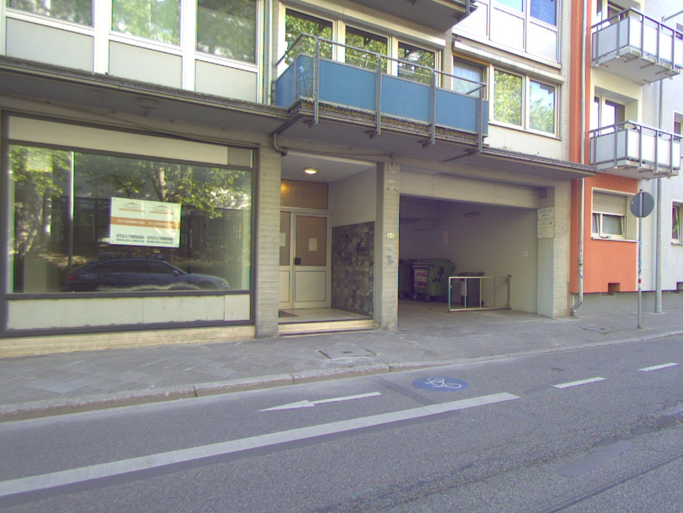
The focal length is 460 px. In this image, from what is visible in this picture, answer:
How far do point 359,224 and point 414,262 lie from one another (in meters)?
5.96

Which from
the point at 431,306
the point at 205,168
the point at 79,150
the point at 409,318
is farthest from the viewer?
the point at 431,306

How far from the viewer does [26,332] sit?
7.00 metres

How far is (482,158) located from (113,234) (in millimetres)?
7277

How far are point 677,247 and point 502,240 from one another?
611cm

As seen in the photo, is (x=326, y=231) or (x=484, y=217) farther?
(x=484, y=217)

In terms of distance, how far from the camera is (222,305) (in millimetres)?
8152

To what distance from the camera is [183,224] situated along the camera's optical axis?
17595 millimetres

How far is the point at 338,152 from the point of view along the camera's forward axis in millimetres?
9029

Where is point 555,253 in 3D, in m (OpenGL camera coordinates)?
(5.71, 0.08, -11.74)

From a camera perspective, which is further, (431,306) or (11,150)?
(431,306)

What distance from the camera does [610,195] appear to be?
1301 centimetres

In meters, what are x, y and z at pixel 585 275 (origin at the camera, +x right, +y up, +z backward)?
(6.71, -0.49, -12.02)

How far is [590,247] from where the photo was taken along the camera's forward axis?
1209cm

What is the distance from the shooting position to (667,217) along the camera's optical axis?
13748 mm

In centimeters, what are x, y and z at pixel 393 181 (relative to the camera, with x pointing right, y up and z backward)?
(110, 151, -953)

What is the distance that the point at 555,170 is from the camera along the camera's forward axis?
35.6ft

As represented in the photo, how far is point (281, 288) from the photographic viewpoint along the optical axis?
36.5 ft

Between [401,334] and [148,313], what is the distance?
4.39 metres

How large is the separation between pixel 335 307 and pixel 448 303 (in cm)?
413

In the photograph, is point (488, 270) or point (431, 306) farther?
point (488, 270)

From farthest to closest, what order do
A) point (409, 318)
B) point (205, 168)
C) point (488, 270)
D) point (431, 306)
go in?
point (488, 270), point (431, 306), point (409, 318), point (205, 168)

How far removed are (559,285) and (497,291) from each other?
7.01ft
